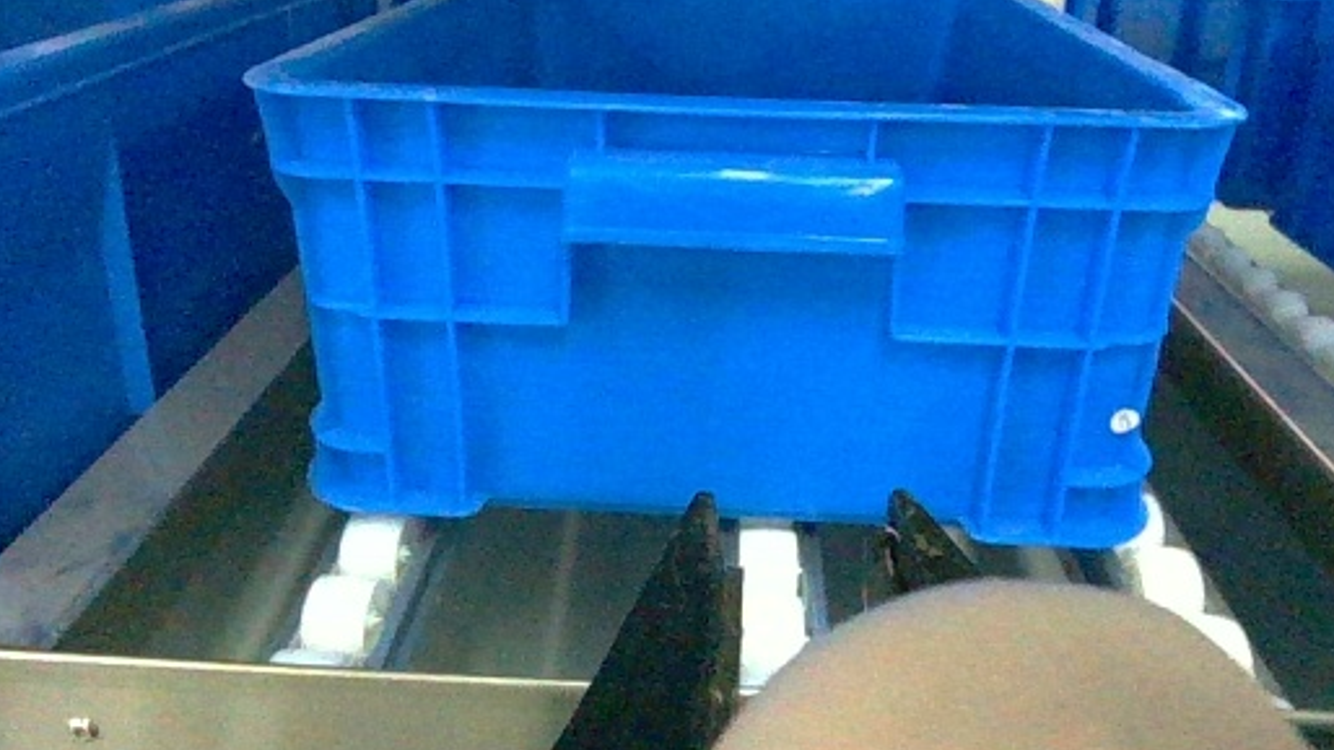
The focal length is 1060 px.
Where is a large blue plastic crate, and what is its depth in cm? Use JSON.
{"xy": [798, 240], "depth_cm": 30.7}
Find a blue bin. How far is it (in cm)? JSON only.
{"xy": [1218, 1], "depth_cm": 74.6}
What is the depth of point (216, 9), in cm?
46.7
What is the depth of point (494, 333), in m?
0.35
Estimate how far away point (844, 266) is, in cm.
33.4
